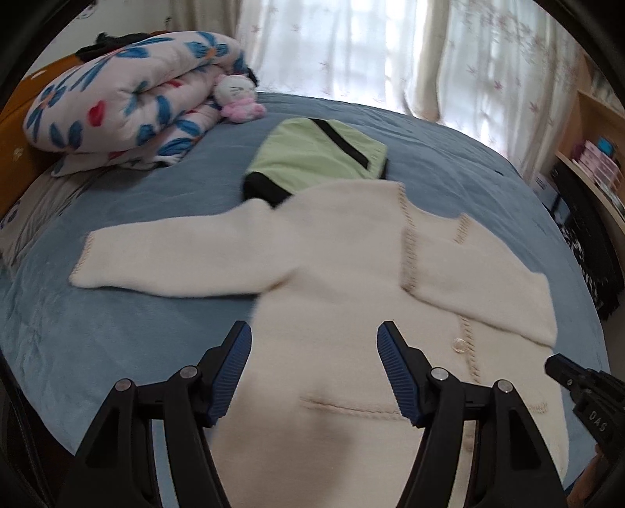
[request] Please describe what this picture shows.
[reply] A cream cardigan with one sleeve spread out and the other folded across its front lies on a blue bed, with a green and black cloth item, a rolled patterned quilt and a plush toy behind it, and black gripper jaws in the foreground.
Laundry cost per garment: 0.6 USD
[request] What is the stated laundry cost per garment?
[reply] 0.6 USD
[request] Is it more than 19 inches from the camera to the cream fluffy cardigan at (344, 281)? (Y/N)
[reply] N
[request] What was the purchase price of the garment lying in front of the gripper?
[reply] The photo cannot show that.
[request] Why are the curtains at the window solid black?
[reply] The curtains are not black; they are pale and let light through.
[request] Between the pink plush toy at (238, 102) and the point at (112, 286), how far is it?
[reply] 27.3 inches
